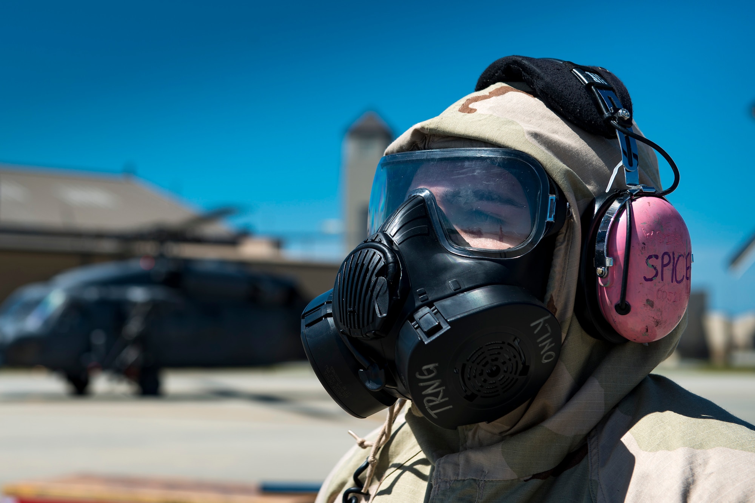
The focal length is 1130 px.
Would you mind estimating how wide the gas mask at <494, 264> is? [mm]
About 189 millimeters across.
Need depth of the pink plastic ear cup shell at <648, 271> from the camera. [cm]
Its depth is about 85.2 centimeters.
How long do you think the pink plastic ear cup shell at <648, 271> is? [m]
I make the pink plastic ear cup shell at <648, 271> about 0.109 meters.
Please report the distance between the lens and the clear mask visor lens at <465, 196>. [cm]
About 89.9 centimeters from the camera.
